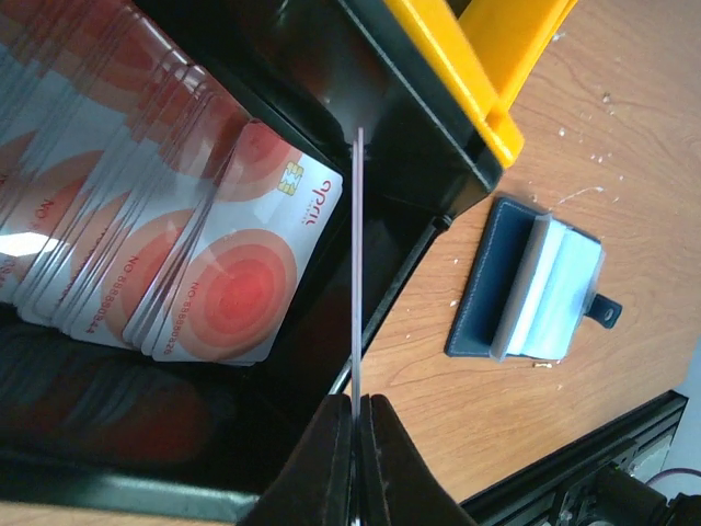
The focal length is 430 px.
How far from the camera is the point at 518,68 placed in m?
0.172

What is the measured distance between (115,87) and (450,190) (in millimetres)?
103

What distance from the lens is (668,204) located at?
0.428m

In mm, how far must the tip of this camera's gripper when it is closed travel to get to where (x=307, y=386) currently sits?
75

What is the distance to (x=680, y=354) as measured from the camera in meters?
0.617

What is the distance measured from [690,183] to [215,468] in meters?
0.542

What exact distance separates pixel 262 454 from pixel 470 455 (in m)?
0.251

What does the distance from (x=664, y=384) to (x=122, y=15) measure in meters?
0.754

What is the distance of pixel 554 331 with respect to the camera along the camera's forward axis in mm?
327

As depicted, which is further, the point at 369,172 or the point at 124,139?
the point at 369,172

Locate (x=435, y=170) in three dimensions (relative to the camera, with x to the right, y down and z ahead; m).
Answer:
(0.027, -0.029, 0.133)

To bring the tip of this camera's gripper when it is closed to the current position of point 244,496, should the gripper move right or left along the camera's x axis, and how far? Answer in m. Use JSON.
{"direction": "left", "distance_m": 0.027}

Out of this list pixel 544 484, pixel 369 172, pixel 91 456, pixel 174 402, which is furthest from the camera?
pixel 544 484

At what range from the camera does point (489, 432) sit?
337mm

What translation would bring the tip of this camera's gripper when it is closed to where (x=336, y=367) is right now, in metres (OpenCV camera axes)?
(-0.005, 0.004, 0.068)

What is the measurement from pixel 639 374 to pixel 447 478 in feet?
1.166

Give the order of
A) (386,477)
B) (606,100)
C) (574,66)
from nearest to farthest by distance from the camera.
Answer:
(386,477) < (574,66) < (606,100)

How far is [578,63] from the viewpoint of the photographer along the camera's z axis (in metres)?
0.273

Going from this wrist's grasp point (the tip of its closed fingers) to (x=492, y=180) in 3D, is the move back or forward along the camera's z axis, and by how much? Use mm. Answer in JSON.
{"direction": "forward", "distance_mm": 32}

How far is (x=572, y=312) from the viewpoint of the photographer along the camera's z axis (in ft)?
1.108

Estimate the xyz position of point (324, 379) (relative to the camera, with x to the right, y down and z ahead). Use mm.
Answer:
(-8, 44, 164)

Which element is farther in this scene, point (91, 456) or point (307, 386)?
point (307, 386)

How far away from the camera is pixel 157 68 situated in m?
0.121

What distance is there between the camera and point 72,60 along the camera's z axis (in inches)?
4.26

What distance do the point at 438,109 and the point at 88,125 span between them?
0.305 feet

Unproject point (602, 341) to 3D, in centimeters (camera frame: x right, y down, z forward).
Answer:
(25.7, 7.7, 42.7)
